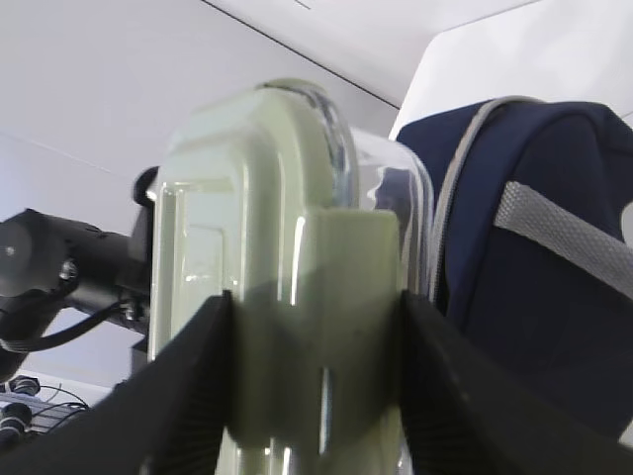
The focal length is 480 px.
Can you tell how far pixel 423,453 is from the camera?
92 millimeters
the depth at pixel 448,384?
78 millimeters
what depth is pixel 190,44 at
1010 millimeters
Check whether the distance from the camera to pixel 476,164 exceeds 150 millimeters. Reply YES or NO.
YES
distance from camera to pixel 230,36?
1031 millimeters
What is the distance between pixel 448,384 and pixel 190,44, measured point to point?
1051 millimeters
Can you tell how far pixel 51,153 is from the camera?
991 millimeters
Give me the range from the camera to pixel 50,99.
965 millimeters
